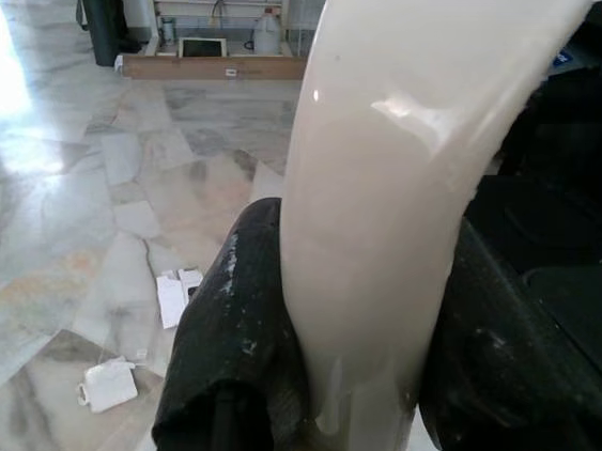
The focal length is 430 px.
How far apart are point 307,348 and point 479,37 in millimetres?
64

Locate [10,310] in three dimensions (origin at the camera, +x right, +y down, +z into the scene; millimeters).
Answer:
(-667, 195, 979)

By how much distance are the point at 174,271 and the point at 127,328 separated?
16.8 centimetres

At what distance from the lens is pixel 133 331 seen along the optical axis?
959mm

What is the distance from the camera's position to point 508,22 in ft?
0.261

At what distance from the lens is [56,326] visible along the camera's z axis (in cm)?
95.6

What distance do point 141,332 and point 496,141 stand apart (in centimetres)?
98.8

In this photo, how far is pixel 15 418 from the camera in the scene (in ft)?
2.636

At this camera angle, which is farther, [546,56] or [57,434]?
[57,434]

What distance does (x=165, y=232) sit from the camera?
3.986 ft

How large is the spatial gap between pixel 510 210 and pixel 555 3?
0.966m

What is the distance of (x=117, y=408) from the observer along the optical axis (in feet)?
2.718

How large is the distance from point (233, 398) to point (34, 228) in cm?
133.3

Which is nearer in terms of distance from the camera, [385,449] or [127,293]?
[385,449]

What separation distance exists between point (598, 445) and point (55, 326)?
1080 millimetres

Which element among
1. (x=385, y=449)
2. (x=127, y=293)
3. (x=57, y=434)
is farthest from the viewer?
(x=127, y=293)

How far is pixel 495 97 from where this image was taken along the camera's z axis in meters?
0.084

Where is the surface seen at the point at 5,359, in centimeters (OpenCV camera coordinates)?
(-61.3, 27.9, 88.8)

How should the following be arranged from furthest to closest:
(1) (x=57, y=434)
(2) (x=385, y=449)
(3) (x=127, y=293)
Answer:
(3) (x=127, y=293) > (1) (x=57, y=434) > (2) (x=385, y=449)

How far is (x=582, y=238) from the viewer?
2.952 ft

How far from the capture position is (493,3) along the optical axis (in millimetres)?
79

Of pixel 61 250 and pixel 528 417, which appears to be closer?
pixel 528 417

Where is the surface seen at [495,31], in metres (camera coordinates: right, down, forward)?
(0.036, -0.036, 0.080)
